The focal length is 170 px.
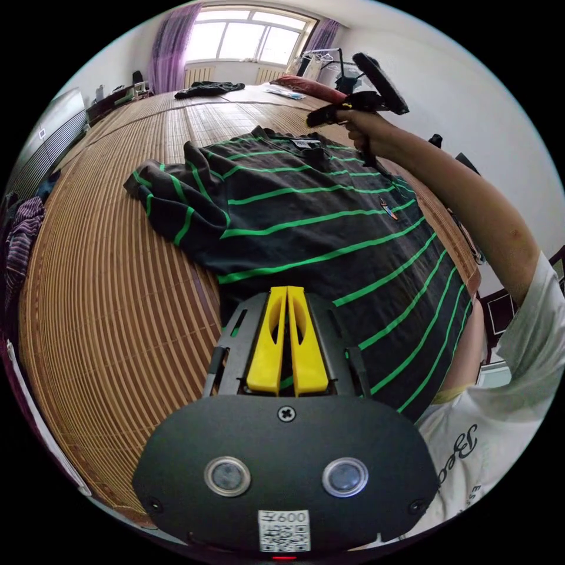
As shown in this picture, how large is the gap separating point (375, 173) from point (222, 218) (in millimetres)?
577

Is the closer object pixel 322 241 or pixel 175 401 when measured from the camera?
pixel 175 401

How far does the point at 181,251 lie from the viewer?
0.214 m

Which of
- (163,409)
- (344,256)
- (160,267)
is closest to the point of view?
(163,409)

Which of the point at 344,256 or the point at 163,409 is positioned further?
the point at 344,256

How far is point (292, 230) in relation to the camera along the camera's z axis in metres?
0.269

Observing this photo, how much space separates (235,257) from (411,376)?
14.53 inches

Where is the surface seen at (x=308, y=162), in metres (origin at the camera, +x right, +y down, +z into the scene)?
(0.061, -0.338, 0.373)

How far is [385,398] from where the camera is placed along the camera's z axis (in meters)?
0.209

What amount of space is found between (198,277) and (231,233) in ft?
0.261

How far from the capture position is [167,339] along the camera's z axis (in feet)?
0.567

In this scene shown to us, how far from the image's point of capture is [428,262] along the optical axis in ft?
1.235

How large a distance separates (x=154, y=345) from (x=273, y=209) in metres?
0.279

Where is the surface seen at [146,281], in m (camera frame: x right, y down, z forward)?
(-0.196, -0.010, 0.186)

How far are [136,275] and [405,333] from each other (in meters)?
0.455

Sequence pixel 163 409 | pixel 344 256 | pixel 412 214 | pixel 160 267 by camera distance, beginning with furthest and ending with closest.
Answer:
pixel 412 214
pixel 344 256
pixel 160 267
pixel 163 409

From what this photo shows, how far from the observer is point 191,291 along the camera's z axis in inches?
7.96

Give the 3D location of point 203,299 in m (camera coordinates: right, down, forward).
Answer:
(-0.108, 0.014, 0.204)

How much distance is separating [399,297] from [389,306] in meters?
0.040

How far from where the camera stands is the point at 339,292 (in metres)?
0.250

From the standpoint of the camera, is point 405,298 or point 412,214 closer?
point 405,298

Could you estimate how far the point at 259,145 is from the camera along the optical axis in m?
0.363

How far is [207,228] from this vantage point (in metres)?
0.218
